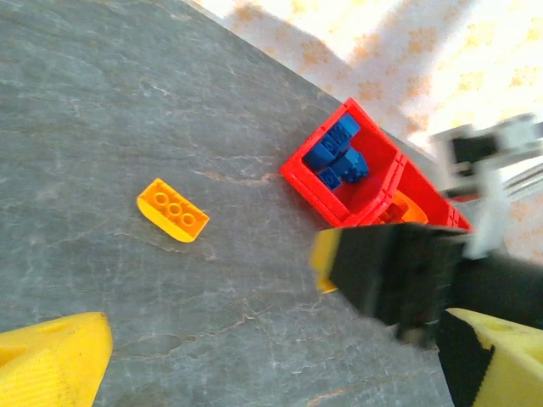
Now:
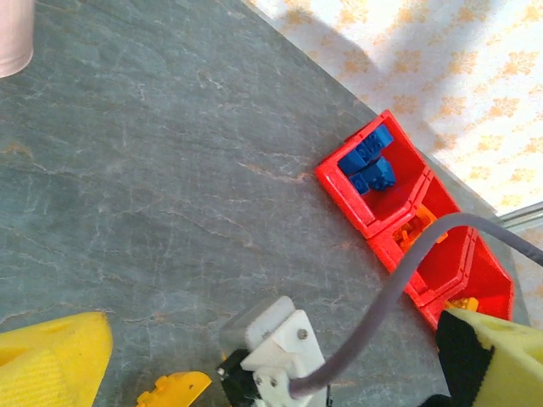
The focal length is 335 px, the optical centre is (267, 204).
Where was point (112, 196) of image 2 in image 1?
[46, 225]
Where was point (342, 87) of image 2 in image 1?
[303, 80]
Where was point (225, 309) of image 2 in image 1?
[189, 332]
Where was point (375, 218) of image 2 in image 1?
[349, 211]
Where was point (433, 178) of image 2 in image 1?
[407, 163]
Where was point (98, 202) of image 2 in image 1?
[30, 233]
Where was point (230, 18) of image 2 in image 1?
[174, 21]
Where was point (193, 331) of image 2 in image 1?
[153, 362]
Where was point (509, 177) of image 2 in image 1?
hidden
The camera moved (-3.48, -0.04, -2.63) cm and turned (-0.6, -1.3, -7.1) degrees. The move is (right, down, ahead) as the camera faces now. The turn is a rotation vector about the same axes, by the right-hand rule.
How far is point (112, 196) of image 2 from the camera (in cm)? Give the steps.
Match in image 1: (46, 225)
Lens distortion: small
With the camera's turn undone = (46, 225) rotated by (0.6, 1.3, 7.1) degrees = (56, 195)
Shift in x = 56 − 112 = -56 px
Pixels from centre = 56 − 267 = -211 px
Depth = (focal length × move right − pixels from centre × move ahead) ÷ shift = (335 × (-3.48) − (-211) × (-2.63)) ÷ (-56) = (-1165.8 − 554.93) ÷ (-56) = -1720.73 ÷ (-56) = 30.7 cm
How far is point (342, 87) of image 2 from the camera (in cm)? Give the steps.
Match in image 1: (303, 80)
Lens distortion: small
With the camera's turn undone = (303, 80) rotated by (0.6, 1.3, 7.1) degrees = (326, 82)
Shift in x = 326 − 342 = -16 px
Pixels from centre = 326 − 267 = 59 px
Depth = (focal length × move right − pixels from centre × move ahead) ÷ shift = (335 × (-3.48) − 59 × (-2.63)) ÷ (-16) = (-1165.8 − (-155.17)) ÷ (-16) = -1010.63 ÷ (-16) = 63.2 cm
